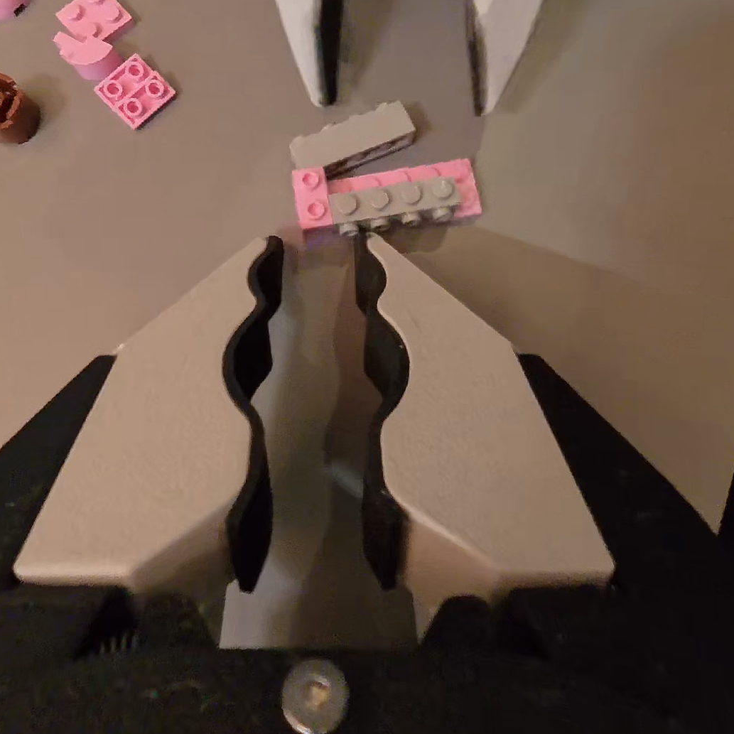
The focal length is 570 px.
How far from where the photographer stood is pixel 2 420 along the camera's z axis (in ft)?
0.462

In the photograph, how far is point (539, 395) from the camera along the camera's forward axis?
0.092 metres

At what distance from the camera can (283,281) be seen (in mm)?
149

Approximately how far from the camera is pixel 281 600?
0.142 m

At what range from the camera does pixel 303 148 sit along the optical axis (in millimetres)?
145

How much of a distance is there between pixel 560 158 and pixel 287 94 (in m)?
0.078

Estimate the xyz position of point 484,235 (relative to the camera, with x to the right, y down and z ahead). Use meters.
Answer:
(0.031, -0.037, 0.154)

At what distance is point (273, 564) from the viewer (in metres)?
0.142

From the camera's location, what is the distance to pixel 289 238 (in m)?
0.150

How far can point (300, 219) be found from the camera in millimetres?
142

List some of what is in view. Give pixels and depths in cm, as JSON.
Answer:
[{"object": "grey table", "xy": [102, 288], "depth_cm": 14.6}, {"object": "pink plate", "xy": [311, 208], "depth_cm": 14.0}, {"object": "grey brick", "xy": [397, 204], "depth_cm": 14.2}]

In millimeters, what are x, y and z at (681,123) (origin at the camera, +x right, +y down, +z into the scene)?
(87, -70, 160)

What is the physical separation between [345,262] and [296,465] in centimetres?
5.4
